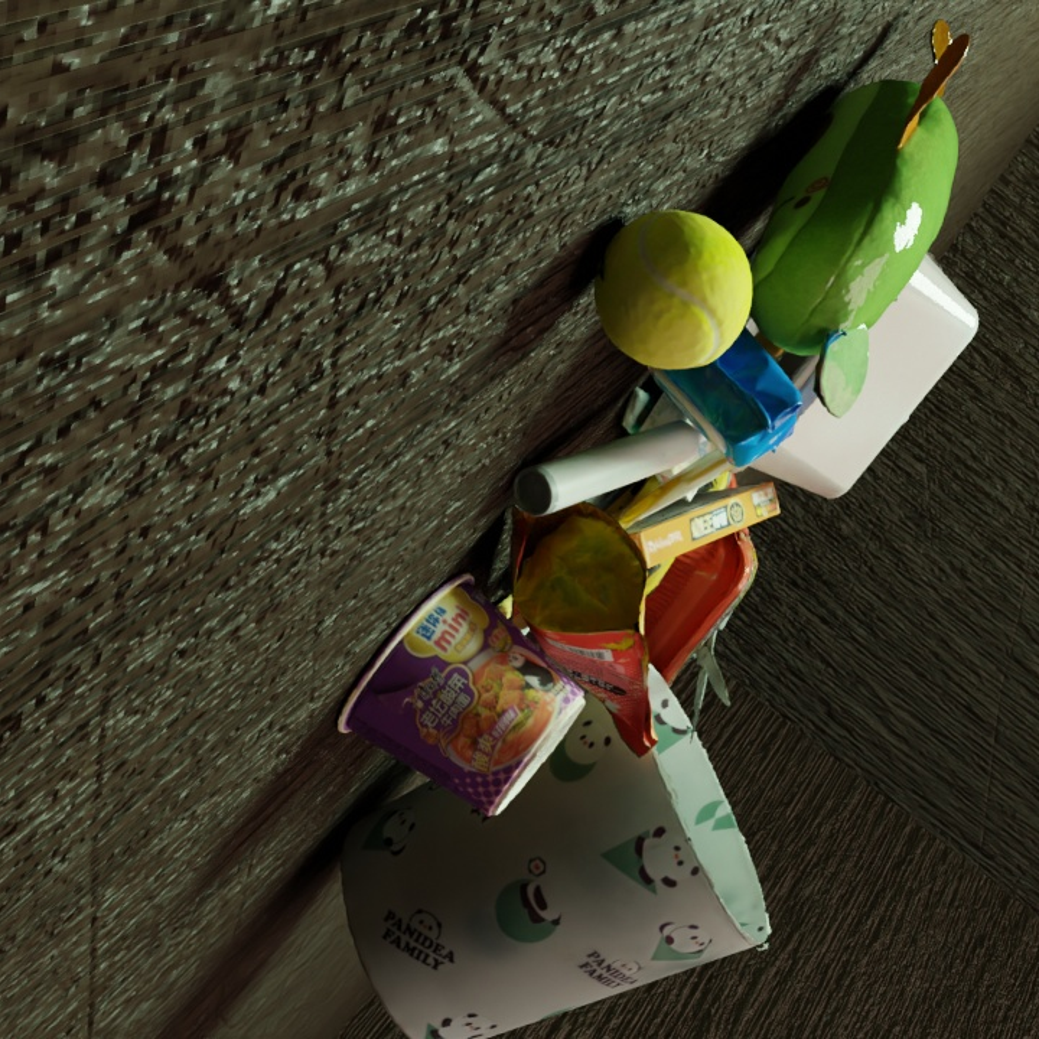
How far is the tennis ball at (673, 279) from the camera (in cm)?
54.6
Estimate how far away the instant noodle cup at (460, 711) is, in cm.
72.6
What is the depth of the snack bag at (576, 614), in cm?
79.7
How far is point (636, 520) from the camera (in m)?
0.827
